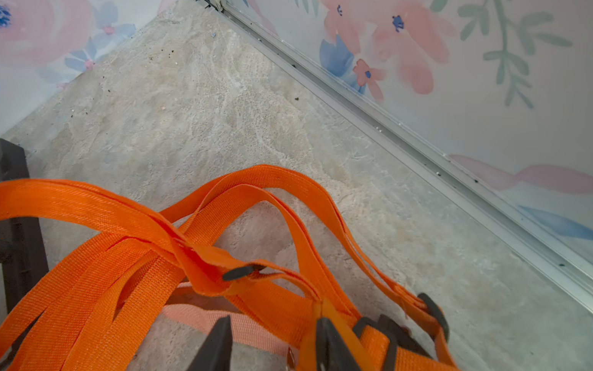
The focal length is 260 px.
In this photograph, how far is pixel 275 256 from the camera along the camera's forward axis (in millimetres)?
226

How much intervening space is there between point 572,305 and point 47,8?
1.984 ft

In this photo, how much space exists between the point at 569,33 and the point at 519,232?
0.520ft

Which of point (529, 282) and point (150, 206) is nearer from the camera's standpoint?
point (529, 282)

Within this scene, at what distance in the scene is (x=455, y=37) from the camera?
0.194m

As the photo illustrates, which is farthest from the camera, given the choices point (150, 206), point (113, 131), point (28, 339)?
point (113, 131)

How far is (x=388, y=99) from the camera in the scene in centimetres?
28.7

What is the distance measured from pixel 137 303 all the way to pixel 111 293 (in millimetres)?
20

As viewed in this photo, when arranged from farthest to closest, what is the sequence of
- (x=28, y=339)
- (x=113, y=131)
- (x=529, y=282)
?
(x=113, y=131) > (x=529, y=282) > (x=28, y=339)

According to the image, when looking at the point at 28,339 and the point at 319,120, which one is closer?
the point at 28,339

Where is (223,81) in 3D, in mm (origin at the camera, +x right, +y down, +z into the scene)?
(-94, -123, 320)

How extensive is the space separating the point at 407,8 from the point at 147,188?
0.289 meters

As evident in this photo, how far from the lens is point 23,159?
11.65 inches

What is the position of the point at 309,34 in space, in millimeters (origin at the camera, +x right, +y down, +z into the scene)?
(14, -172, 315)

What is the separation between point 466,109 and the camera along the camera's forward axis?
225 millimetres

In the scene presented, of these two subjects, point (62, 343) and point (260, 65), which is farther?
point (260, 65)

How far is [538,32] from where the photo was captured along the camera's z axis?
6.23 inches

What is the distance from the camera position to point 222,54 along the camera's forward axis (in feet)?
1.115

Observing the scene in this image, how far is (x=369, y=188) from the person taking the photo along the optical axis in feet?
0.803

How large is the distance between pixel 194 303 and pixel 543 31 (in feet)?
0.893

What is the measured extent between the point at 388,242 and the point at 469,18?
0.159 metres

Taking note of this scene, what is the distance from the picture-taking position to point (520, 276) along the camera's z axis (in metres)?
0.206

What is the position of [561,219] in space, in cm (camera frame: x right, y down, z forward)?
(21.1, 2.5, 22.2)
